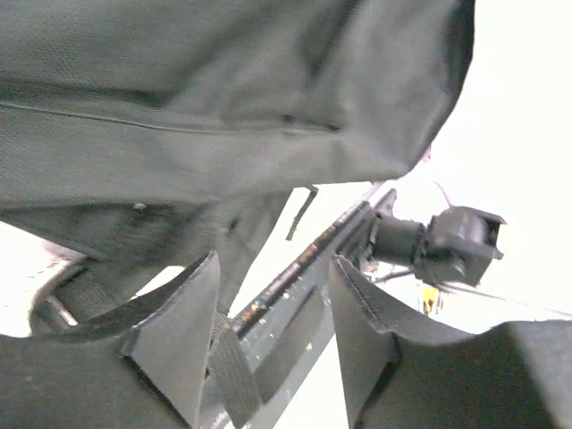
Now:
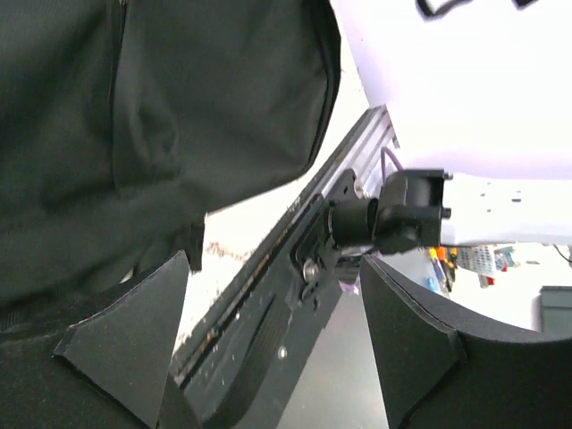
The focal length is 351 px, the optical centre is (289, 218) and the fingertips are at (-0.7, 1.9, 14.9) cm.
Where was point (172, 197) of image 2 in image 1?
[323, 152]
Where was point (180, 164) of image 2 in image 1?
[345, 121]
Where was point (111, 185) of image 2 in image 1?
[287, 117]
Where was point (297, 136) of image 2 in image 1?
[409, 139]
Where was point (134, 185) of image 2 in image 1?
[307, 125]
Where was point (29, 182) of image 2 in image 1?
[220, 90]
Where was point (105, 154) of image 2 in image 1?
[303, 85]
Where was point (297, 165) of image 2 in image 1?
[406, 166]
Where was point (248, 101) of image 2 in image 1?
[385, 88]
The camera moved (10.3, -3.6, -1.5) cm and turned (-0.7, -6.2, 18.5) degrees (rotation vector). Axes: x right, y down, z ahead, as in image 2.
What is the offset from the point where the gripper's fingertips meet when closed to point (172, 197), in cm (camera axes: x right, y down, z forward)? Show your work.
Same point in image 1: (323, 152)
Lens distortion: small
With the camera's turn undone = (323, 152) rotated by (0.7, 6.2, -18.5) degrees = (337, 133)
Disparity in x = 337 - 172 = 165 px
Pixels from centre = 337 - 289 = 48 px
Depth = (focal length * move right - pixels from centre * move ahead) / disparity = (351 * 10.3 - 48 * (-1.5)) / 165 = (3615.3 - (-72)) / 165 = 3687.3 / 165 = 22.3 cm
Right of the camera = (x - centre x) * depth / focal length = (172 - 289) * 22.3 / 351 = -7.4 cm
Down from the camera = (y - centre y) * depth / focal length = (197 - 218) * 22.3 / 351 = -1.3 cm
Offset = (right, down, depth) - fingertips = (-7.4, -1.3, 22.3) - (-0.7, 1.9, 14.9) = (-6.7, -3.2, 7.4) cm
Is that point where the fingertips would close? no
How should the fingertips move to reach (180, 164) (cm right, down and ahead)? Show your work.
Same point in image 1: (345, 121)
Lens distortion: small
With the camera's turn undone = (345, 121) rotated by (0.7, 6.2, -18.5) degrees = (349, 95)
Disparity in x = 349 - 180 = 169 px
Pixels from centre = 349 - 289 = 60 px
Depth = (focal length * move right - pixels from centre * move ahead) / disparity = (351 * 10.3 - 60 * (-1.5)) / 169 = (3615.3 - (-90)) / 169 = 3705.3 / 169 = 21.9 cm
Right of the camera = (x - centre x) * depth / focal length = (180 - 289) * 21.9 / 351 = -6.8 cm
Down from the camera = (y - centre y) * depth / focal length = (164 - 218) * 21.9 / 351 = -3.4 cm
Offset = (right, down, depth) - fingertips = (-6.8, -3.4, 21.9) - (-0.7, 1.9, 14.9) = (-6.1, -5.3, 7.0) cm
Is that point where the fingertips would close? no
